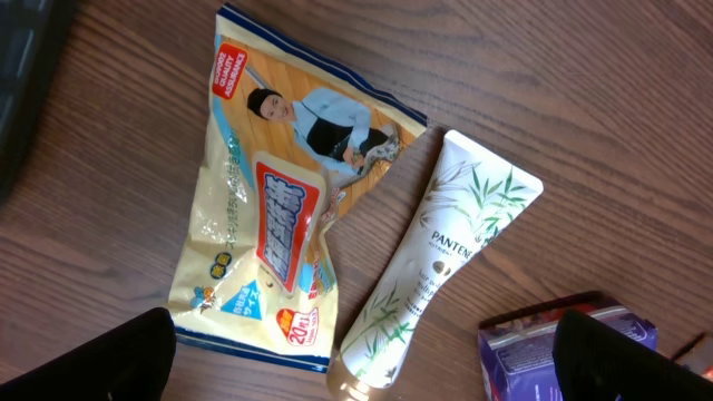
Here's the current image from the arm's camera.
1. Copying the photo's arrangement of the tube and the packet at 310,133 onto a shelf, which side would the packet at 310,133 occupy, right or left?
Left
2. If a tag for the gripper must sit beside it facing the tube, should it go on the gripper's right or left side?
Right
